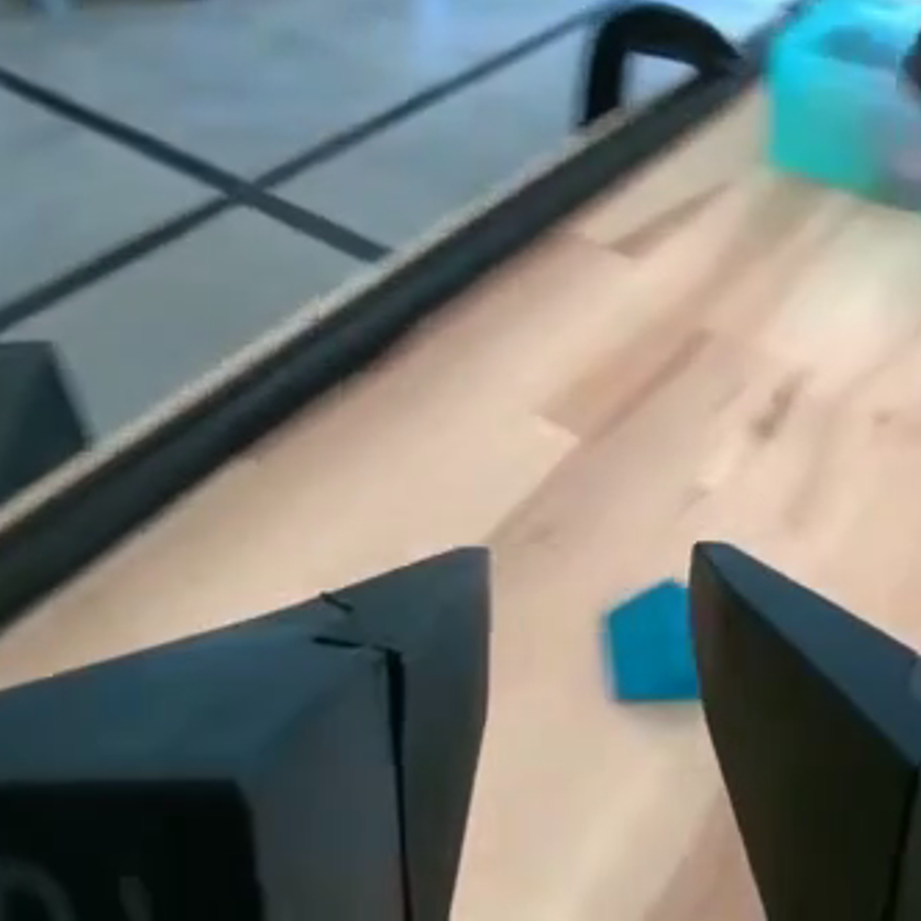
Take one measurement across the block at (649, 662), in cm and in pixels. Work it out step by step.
Real size ≈ 3.2 cm
Edge pixels: (643, 591), (653, 701)
Size in pixels = √((653 - 643)² + (701 - 591)²) = 110 px
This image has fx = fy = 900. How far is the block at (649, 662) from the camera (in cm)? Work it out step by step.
Depth = focal length · real size / size in pixels = 900 · 3.2 / 110 = 26.2 cm
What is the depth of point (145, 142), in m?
2.396
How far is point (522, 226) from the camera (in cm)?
43.9
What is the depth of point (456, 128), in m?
2.486
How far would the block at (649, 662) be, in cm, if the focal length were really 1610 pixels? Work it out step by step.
Depth = focal length · real size / size in pixels = 1610 · 3.2 / 110 = 46.8 cm
